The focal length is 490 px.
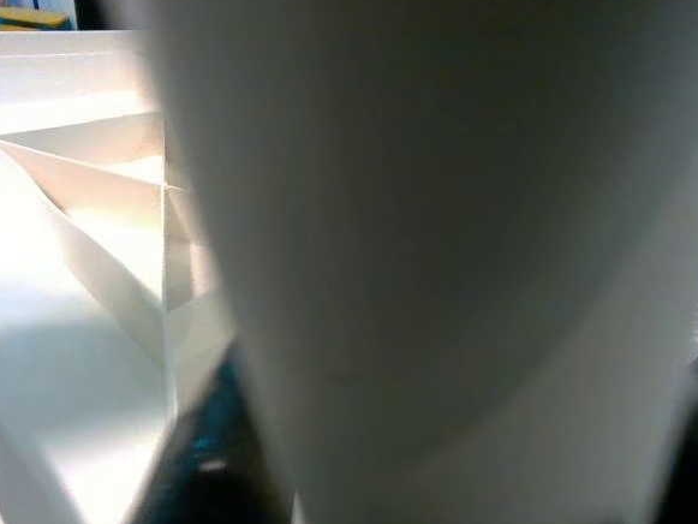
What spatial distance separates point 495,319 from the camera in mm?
72

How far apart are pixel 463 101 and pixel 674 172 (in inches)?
1.14

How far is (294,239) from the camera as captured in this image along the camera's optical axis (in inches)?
2.61

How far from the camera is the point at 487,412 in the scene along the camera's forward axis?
0.268 ft

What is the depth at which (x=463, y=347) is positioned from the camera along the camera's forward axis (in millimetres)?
74

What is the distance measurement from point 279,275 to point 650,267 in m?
0.06

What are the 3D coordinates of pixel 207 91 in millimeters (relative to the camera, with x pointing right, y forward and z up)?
(-21, 71, 25)

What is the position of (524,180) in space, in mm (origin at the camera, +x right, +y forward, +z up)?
(24, 65, 11)

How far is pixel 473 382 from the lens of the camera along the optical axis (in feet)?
0.26

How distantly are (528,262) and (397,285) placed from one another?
19 mm

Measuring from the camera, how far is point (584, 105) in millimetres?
61

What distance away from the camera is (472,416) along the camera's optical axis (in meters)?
0.08

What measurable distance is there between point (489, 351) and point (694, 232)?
3.4 cm

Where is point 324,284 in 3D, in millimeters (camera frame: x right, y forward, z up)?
(-3, 65, -3)

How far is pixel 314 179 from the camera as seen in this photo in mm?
63

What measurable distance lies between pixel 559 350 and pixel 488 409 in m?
0.01

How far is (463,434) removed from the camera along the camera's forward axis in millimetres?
84
